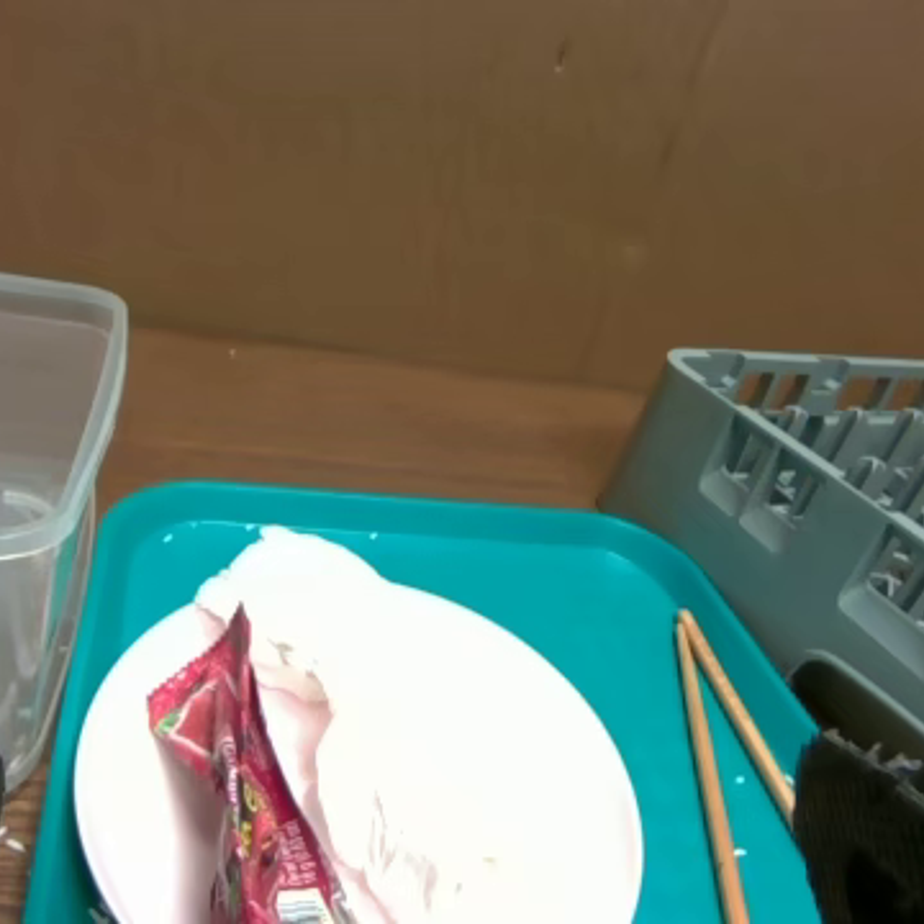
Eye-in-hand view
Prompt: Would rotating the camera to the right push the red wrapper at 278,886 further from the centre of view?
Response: yes

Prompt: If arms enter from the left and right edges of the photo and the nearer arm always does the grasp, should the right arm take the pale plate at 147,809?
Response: no

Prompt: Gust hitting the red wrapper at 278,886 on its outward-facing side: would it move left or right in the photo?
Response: right

